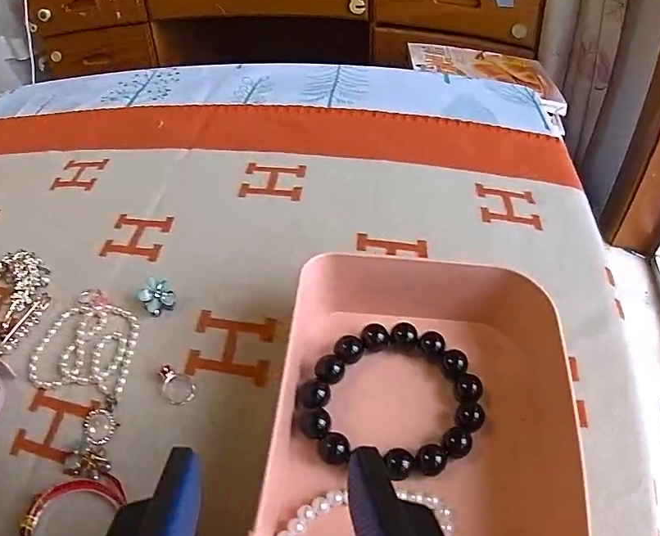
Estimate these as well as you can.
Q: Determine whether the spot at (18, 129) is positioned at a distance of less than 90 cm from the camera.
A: yes
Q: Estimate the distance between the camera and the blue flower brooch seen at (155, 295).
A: 27.6 cm
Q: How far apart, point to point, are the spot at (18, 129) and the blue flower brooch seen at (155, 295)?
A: 34.8 cm
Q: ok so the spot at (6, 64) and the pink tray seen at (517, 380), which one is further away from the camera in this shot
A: the spot at (6, 64)
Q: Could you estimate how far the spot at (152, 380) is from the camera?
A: 25.1 cm
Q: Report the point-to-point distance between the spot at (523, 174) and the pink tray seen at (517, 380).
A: 19.6 cm
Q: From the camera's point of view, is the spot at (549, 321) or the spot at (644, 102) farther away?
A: the spot at (644, 102)
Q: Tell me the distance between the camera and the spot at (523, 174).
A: 37.8 cm
